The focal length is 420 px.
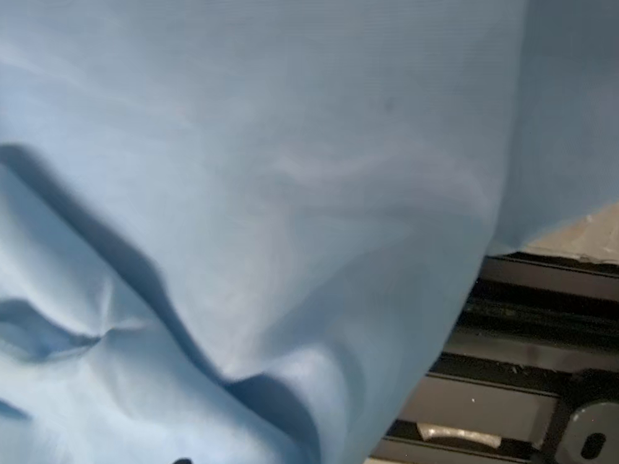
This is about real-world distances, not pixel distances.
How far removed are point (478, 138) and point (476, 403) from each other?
0.083 meters

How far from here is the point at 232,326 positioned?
0.129 meters

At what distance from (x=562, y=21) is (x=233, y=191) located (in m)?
0.094

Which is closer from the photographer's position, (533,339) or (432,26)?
(432,26)

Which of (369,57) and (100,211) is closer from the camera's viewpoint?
(369,57)

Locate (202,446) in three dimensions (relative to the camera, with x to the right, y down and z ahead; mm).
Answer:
(-31, 61, 129)

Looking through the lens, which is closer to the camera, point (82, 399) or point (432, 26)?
point (432, 26)

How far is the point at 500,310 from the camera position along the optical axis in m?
0.126

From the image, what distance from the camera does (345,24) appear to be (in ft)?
0.344

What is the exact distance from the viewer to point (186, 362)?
12.7 centimetres

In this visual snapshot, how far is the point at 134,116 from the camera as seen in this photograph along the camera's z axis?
0.120 m

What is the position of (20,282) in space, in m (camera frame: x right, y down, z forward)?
(-0.080, 0.013, 0.127)

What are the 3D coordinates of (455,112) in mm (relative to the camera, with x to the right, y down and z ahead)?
(39, -29, 107)

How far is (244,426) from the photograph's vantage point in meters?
0.128

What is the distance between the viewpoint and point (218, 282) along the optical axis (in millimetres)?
129

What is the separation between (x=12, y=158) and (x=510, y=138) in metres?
0.137

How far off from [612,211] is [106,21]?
143 mm

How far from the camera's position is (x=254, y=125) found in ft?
0.383

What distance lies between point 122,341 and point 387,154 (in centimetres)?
8.8

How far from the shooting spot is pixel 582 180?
0.107 meters

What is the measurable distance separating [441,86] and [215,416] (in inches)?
4.27
